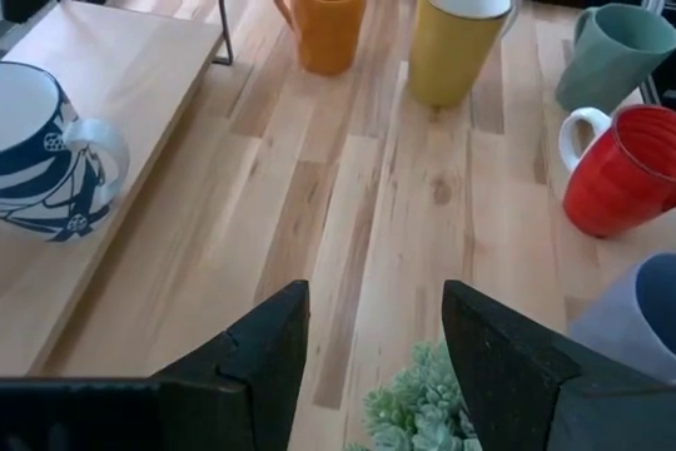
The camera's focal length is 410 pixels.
Question: A curtain drawn across the picture starting from the right side would cover which first, the blue-patterned mug at pixel (20, 160) or the glossy patterned mug at pixel (665, 162)?
Answer: the glossy patterned mug

Question: If the blue-patterned mug at pixel (20, 160) were shoved sideways into the glossy patterned mug at pixel (665, 162), which side of the blue-patterned mug at pixel (20, 160) would take the hit, right or left, as the camera sees it?
Answer: right

Question: If a ripple spread out evenly in all directions from the camera, which object would it pass second, the blue-patterned mug at pixel (20, 160) or the glossy patterned mug at pixel (665, 162)?
Answer: the glossy patterned mug

Question: Lowering the maximum range of a depth filter until one of the blue-patterned mug at pixel (20, 160) or the glossy patterned mug at pixel (665, 162) is dropped, which goes first?
Answer: the glossy patterned mug

